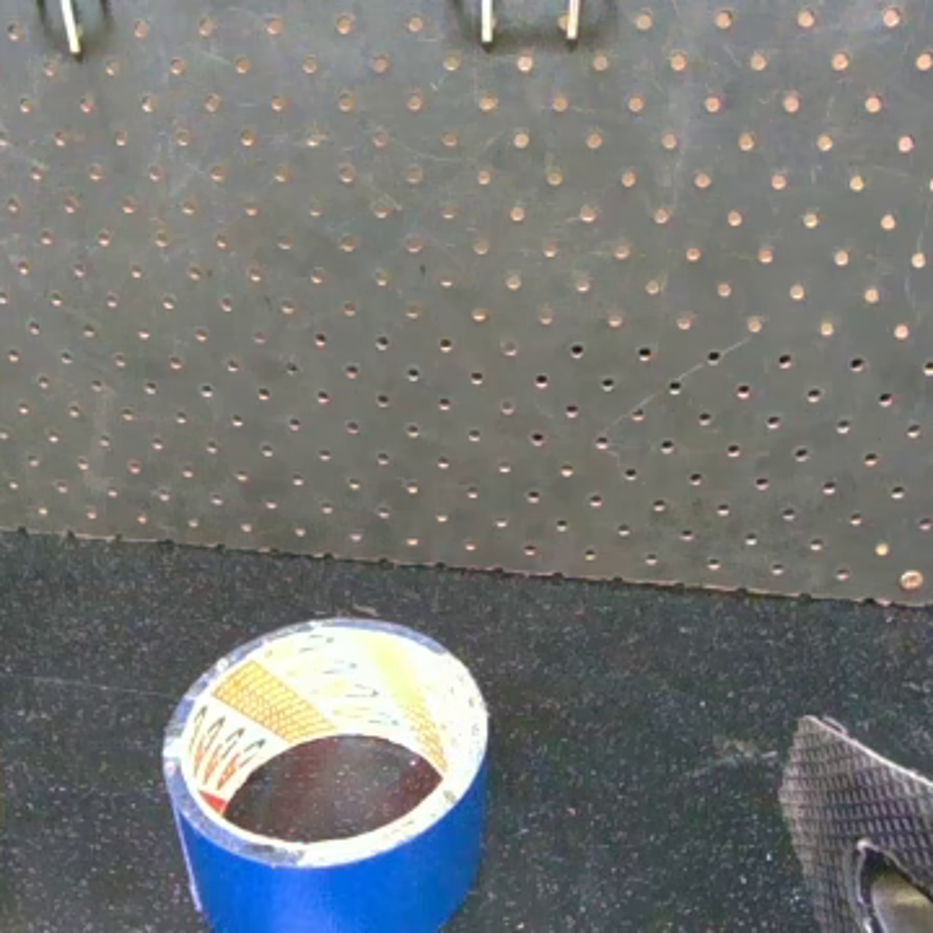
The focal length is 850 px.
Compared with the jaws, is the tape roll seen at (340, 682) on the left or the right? Left for the tape roll seen at (340, 682).
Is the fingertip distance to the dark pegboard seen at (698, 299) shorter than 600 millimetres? yes
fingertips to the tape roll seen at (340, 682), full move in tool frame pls You'd move 19 millimetres left, 115 millimetres down and 136 millimetres forward.
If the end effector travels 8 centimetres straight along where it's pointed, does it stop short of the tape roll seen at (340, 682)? yes
